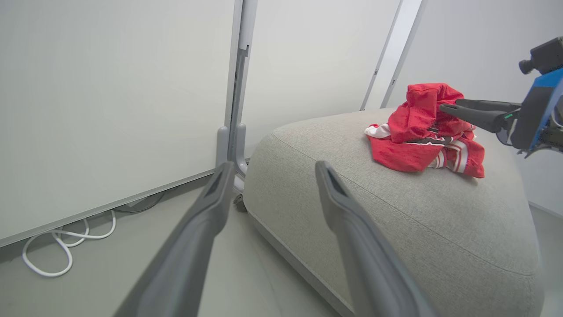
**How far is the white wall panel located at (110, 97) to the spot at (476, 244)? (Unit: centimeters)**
70.9 cm

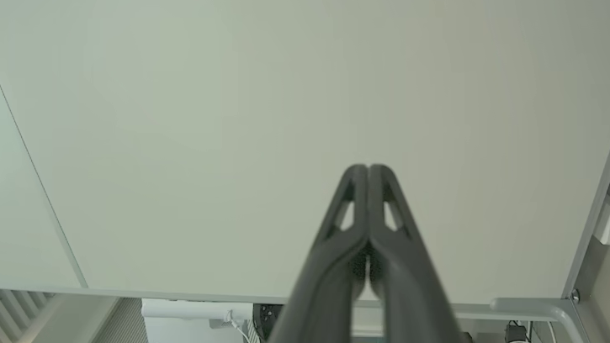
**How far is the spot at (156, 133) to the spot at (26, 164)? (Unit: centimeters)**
31.6 cm

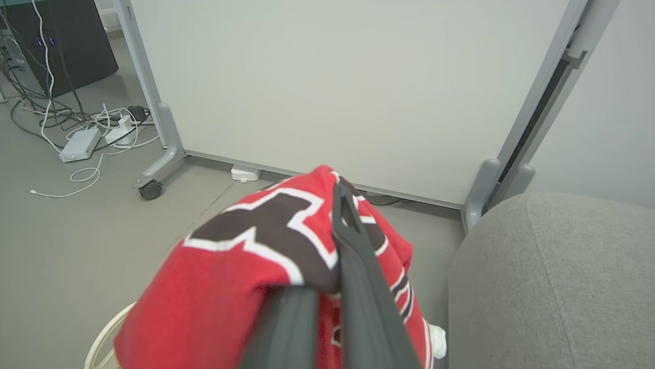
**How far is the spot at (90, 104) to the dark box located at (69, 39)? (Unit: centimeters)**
37.7 cm

